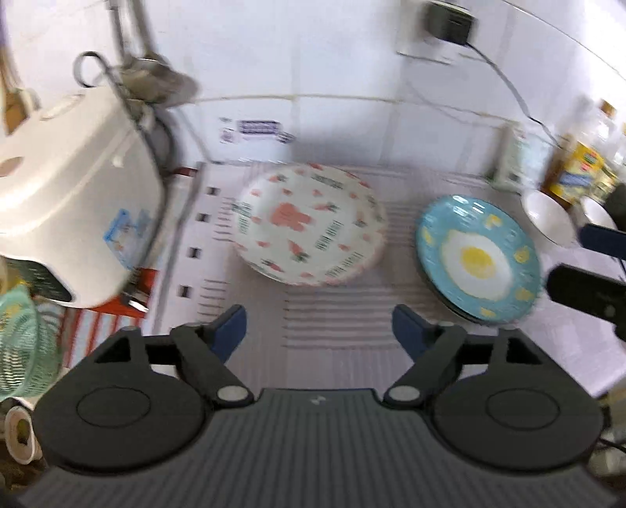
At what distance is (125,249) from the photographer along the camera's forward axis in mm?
290

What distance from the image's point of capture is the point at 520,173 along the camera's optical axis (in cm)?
42.1

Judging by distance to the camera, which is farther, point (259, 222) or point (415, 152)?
point (415, 152)

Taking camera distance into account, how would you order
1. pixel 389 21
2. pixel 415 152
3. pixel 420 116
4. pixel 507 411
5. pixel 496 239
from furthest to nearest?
pixel 415 152 → pixel 420 116 → pixel 496 239 → pixel 389 21 → pixel 507 411

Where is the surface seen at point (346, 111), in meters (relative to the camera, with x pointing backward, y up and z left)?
(-0.411, 0.195, -0.047)

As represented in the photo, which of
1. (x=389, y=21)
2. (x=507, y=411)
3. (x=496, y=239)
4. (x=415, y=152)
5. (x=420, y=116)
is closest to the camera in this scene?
(x=507, y=411)

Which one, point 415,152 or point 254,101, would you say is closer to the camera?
point 254,101

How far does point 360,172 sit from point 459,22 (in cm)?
28.8

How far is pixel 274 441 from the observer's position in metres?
0.046

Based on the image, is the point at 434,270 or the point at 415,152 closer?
the point at 434,270

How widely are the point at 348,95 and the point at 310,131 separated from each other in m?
0.083

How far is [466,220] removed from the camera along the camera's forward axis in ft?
1.282

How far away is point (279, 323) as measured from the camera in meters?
0.316

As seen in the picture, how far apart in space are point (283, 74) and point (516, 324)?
0.468 metres

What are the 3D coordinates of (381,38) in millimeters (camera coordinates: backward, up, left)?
(-315, 269, -88)

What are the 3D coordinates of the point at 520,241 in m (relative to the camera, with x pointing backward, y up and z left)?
(-0.357, -0.001, -0.304)

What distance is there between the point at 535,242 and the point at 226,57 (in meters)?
0.526

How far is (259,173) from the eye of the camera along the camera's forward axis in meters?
0.449

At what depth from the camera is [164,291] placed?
0.328 meters

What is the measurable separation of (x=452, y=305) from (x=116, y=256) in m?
0.380

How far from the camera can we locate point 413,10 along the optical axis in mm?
275

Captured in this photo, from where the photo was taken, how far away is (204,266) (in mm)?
353

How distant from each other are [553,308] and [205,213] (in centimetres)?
54.4
